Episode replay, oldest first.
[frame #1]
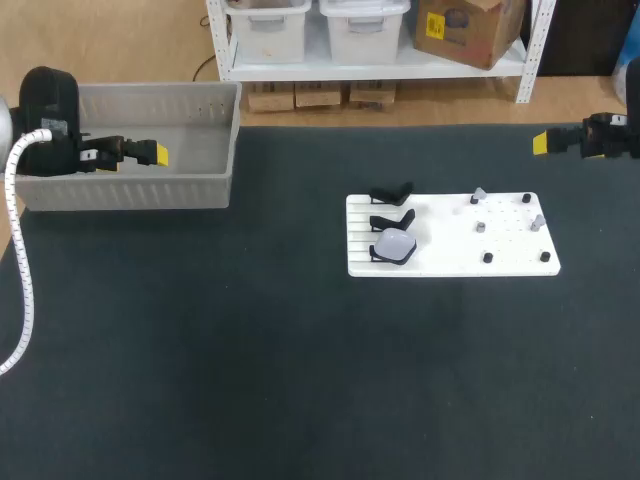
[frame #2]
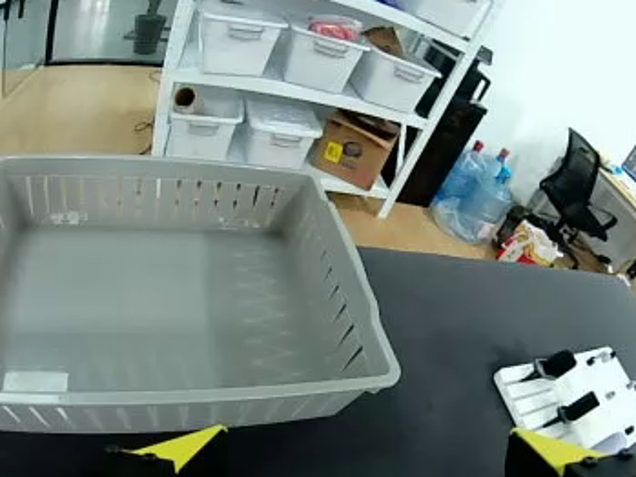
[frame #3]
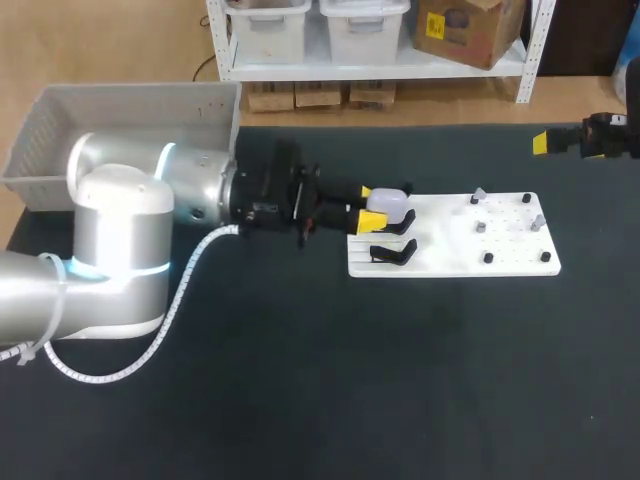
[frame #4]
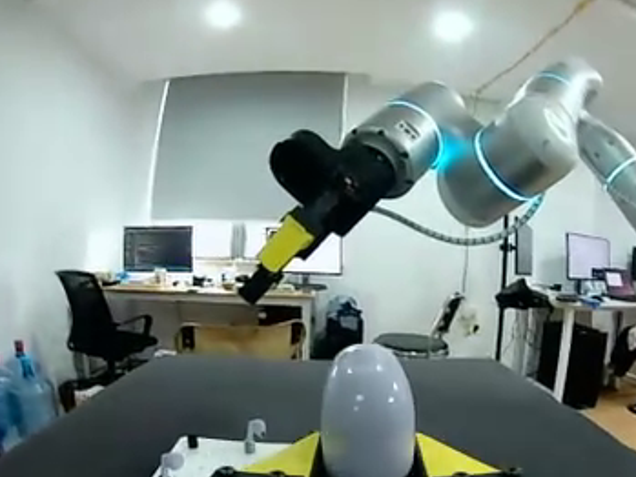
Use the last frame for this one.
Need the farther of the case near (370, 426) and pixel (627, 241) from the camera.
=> That's pixel (627, 241).
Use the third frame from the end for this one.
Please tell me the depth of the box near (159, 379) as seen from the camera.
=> Estimated at 0.9 feet.
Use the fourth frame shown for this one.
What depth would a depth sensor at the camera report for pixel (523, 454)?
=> About 1.0 feet from the camera.
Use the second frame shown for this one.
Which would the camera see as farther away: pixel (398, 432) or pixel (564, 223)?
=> Pixel (564, 223) is farther.
